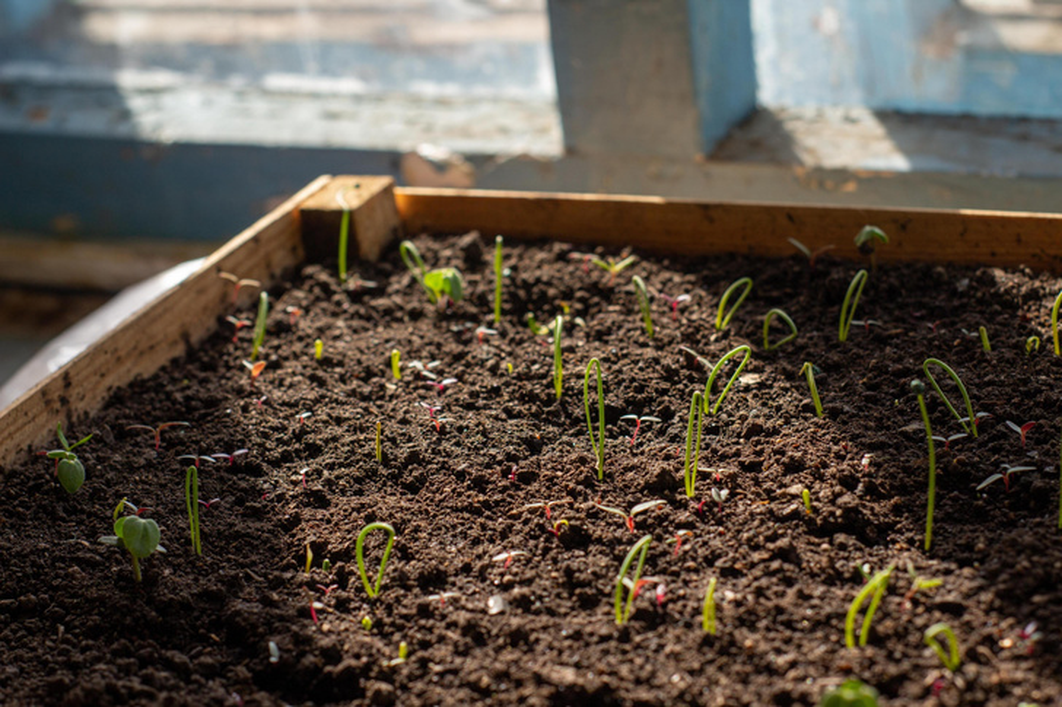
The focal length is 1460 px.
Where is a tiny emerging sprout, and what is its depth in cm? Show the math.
Location: (859, 601)
Edges: (848, 646), (890, 564)
Size in the image = sqrt((890 - 848)**2 + (646 - 564)**2) = 92 px
Physical size ~ 2.5 cm
Distance = focal length * physical size / size in the image = 1460 * 2.5 / 92 = 39.7 cm
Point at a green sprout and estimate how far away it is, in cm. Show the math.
Location: (932, 462)
Edges: (921, 381), (928, 550)
Size in the image = sqrt((928 - 921)**2 + (550 - 381)**2) = 169 px
Physical size ~ 5.2 cm
Distance = focal length * physical size / size in the image = 1460 * 5.2 / 169 = 44.9 cm
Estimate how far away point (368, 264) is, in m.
0.61
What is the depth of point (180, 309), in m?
0.55
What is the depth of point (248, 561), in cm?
44.8
